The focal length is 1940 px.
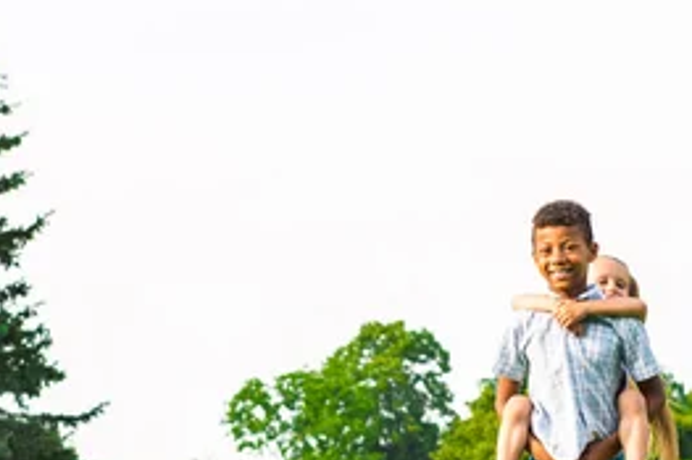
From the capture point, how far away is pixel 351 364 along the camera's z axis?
7088cm

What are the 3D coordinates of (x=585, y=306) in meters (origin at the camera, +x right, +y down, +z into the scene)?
(0.94, 0.30, 7.61)

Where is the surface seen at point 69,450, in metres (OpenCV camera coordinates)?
(-7.24, 5.80, 51.07)

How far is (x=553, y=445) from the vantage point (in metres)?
7.57

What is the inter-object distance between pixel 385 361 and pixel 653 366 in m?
63.8

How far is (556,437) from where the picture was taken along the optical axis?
24.8 feet

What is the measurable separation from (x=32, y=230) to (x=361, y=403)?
21207mm

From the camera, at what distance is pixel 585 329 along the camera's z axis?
769cm

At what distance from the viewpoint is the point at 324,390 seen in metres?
69.6

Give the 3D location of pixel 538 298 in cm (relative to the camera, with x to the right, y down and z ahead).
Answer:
(77, 27, 776)

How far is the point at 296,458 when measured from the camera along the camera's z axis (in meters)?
69.5

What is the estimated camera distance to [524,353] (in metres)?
7.82

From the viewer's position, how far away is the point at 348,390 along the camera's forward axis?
69.5 meters

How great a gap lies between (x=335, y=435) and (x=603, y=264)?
200 feet

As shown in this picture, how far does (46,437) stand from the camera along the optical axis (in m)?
50.3

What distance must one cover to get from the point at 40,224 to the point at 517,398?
44.2 meters
